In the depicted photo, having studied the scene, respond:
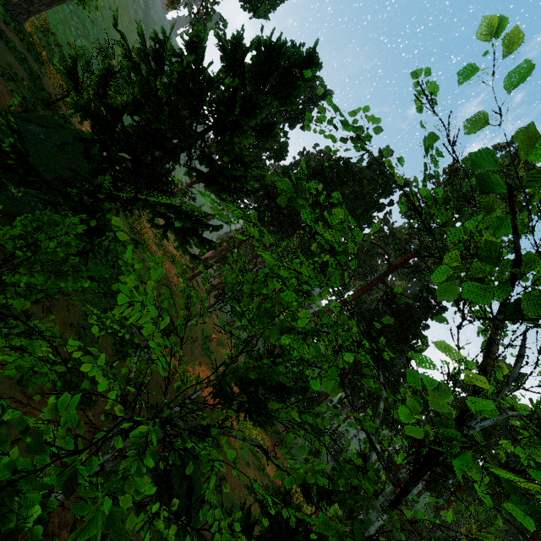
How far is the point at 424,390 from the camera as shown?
167ft

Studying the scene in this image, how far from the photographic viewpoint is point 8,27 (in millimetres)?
16531

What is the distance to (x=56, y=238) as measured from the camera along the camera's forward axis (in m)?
3.75

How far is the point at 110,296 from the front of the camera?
14.6 metres

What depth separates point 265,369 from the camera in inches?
206

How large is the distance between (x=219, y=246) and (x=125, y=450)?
705cm

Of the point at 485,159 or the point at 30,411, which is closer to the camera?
the point at 485,159

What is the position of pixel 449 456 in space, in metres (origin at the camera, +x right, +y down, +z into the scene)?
(2.17, 2.26, 3.28)

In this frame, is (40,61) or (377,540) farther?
(40,61)

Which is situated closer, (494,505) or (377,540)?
(377,540)

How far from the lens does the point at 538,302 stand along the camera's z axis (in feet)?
8.66

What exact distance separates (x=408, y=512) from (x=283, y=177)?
8236mm

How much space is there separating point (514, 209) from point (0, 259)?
7209 mm

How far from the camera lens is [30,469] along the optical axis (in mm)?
2234

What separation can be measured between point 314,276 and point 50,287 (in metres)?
4.08

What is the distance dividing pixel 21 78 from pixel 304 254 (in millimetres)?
38867

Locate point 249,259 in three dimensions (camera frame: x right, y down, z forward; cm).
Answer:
(-308, -157, 4028)

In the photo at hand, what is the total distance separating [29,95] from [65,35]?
75.0ft

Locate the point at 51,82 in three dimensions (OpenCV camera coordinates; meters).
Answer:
(-15.50, -13.34, 19.19)

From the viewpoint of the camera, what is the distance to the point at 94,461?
6.23ft

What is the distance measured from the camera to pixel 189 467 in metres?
3.64

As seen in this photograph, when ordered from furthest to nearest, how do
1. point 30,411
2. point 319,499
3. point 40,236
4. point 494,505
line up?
point 494,505, point 319,499, point 30,411, point 40,236

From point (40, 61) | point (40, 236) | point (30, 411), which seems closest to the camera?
point (40, 236)
